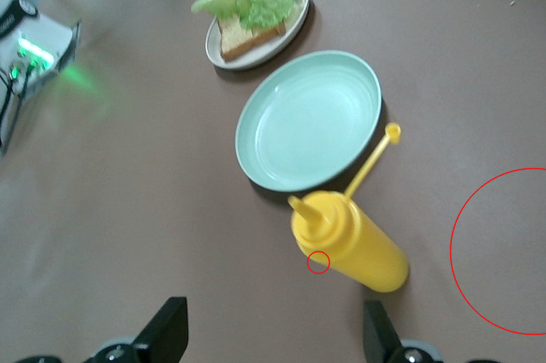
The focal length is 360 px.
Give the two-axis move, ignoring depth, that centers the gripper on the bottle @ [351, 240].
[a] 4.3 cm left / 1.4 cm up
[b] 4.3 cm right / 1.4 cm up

b

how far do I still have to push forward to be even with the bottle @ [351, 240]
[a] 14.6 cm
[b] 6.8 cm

b

